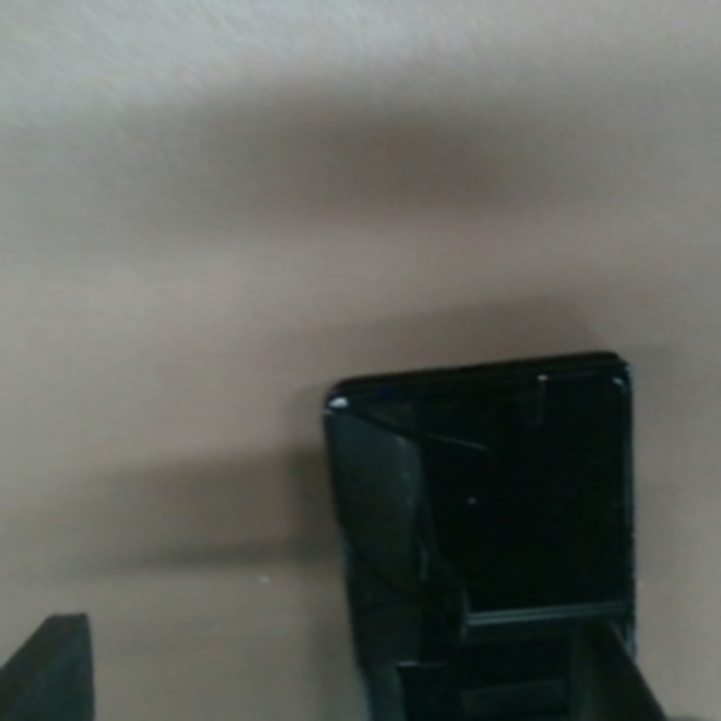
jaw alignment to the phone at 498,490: right: 36 millimetres / up: 21 millimetres
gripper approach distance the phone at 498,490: 33 millimetres
